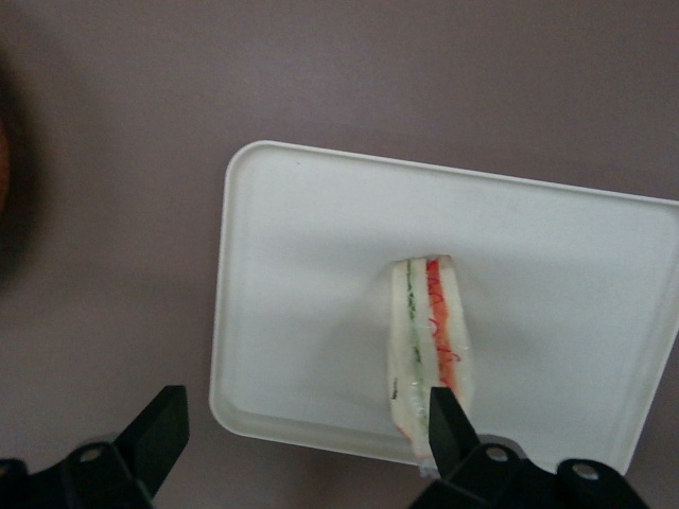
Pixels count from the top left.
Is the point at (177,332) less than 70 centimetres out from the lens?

yes

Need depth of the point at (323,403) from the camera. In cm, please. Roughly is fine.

approximately 38 centimetres

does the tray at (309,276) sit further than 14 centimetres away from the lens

yes

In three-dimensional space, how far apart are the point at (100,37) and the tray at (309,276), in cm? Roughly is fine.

approximately 25 centimetres

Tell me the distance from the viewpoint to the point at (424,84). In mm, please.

approximately 310 millimetres

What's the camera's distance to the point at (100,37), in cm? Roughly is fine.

approximately 32 centimetres

